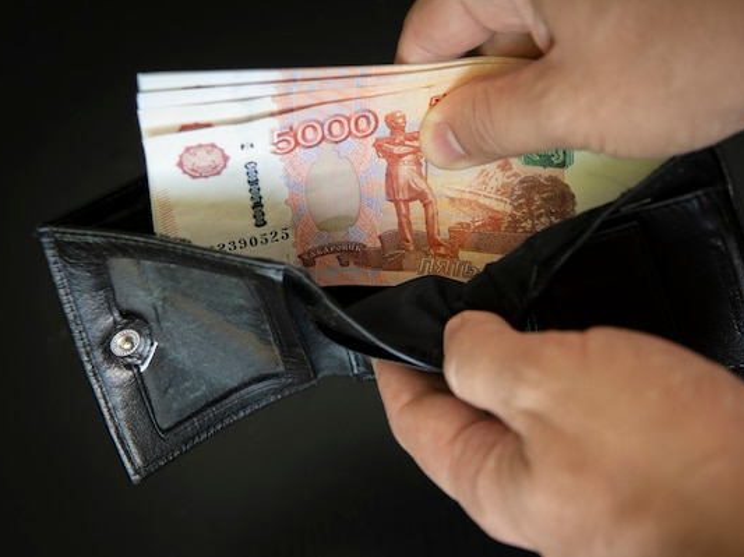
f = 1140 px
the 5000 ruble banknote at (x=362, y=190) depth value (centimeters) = 33.2
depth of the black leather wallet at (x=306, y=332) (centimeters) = 30.1
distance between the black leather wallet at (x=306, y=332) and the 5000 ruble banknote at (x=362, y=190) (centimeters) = 5.2
